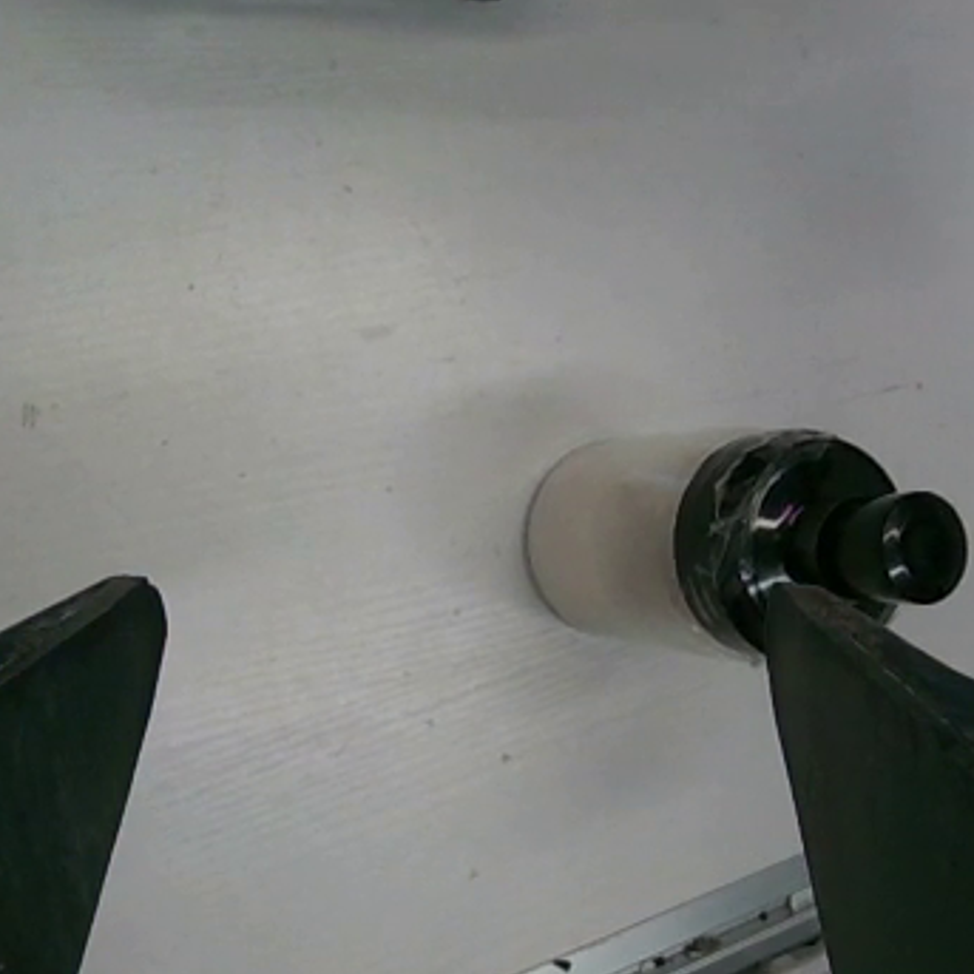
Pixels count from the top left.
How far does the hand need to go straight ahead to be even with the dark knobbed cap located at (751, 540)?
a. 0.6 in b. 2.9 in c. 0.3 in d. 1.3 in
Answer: b. 2.9 in
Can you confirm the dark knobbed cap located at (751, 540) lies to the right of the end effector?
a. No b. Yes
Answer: b. Yes
